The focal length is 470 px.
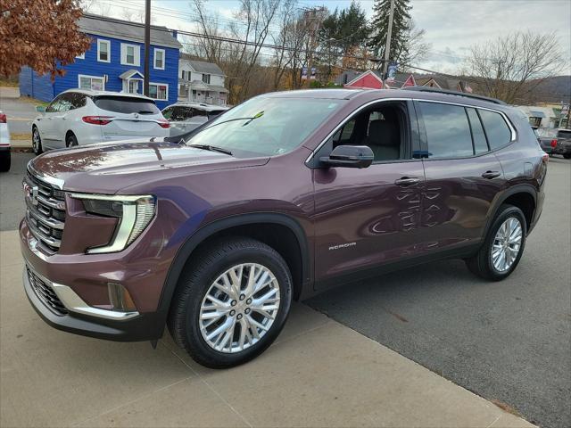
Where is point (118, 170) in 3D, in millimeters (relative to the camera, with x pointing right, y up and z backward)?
(-930, 241, -2594)

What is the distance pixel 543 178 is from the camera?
5000mm

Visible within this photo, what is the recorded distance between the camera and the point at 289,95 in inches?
159

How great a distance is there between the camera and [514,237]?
16.1ft

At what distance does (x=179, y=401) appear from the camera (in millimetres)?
2629

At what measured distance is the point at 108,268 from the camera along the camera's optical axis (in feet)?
7.87

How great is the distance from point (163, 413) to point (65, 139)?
9.17 meters

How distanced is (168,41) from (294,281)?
37743 millimetres

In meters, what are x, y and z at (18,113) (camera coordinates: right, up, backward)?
(-16.93, 6.36, -29.56)

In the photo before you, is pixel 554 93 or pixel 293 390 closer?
pixel 293 390

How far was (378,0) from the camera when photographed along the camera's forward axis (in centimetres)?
6084

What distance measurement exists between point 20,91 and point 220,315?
169 ft

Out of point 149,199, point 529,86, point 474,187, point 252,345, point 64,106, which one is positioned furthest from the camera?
point 529,86

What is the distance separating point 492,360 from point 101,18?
3819 cm

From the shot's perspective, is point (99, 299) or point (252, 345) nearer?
point (99, 299)

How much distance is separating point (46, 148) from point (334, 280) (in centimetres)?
1014

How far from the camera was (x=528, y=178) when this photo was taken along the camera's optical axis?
477cm

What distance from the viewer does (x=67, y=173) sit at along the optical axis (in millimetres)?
2629

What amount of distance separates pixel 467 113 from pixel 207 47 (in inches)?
2180

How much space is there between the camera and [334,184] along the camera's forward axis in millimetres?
3158

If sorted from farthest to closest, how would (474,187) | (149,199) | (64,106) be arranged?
(64,106) > (474,187) > (149,199)

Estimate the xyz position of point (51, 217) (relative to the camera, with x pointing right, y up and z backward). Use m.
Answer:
(-1.32, -0.02, -2.63)
